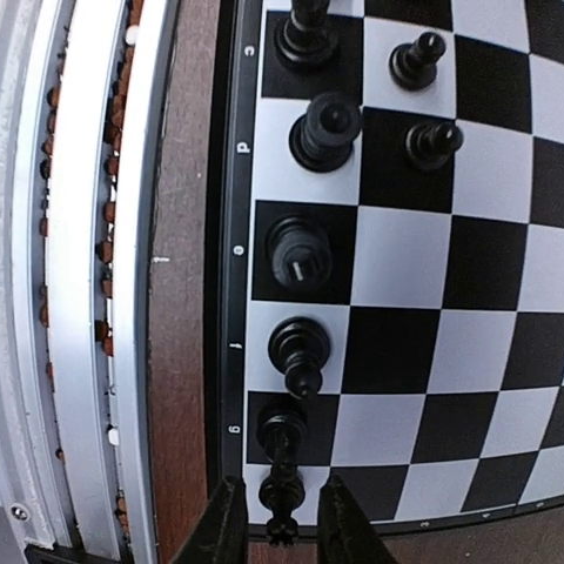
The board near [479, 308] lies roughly 8.8 cm from the fingertips.
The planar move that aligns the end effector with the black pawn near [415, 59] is 3.9 cm right and 10.6 cm up.
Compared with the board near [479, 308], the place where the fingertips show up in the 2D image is lower.
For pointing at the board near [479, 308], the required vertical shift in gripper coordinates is up.
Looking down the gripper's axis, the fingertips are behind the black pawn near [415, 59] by 5.4 cm.
